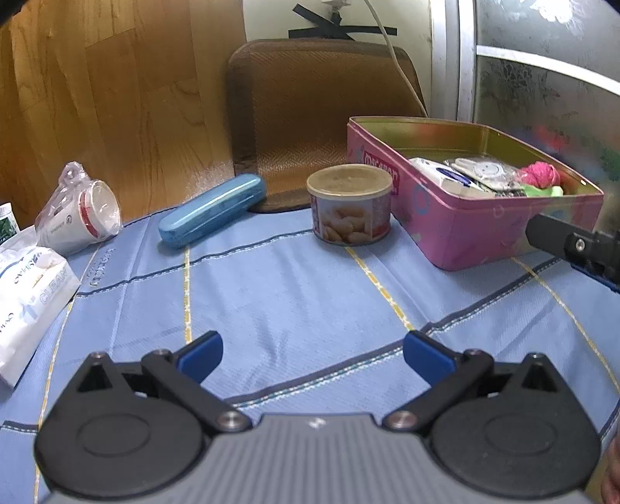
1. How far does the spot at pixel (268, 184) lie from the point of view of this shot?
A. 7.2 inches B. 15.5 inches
B
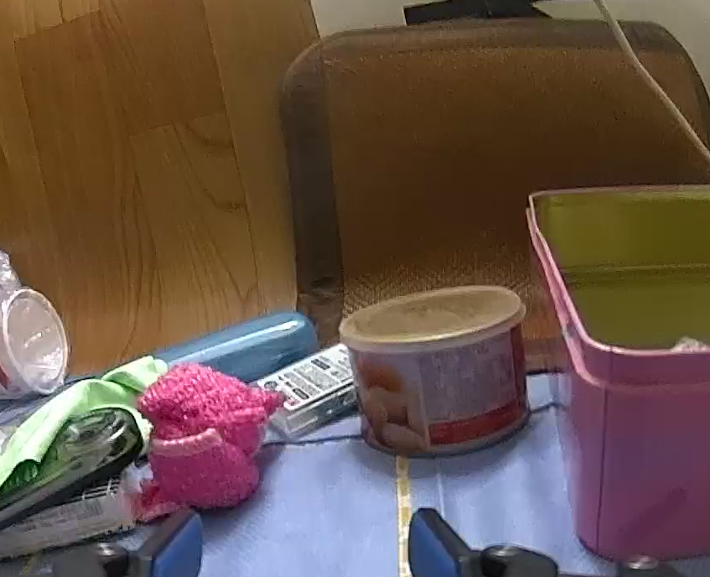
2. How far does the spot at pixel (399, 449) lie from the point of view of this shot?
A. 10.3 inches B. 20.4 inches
A
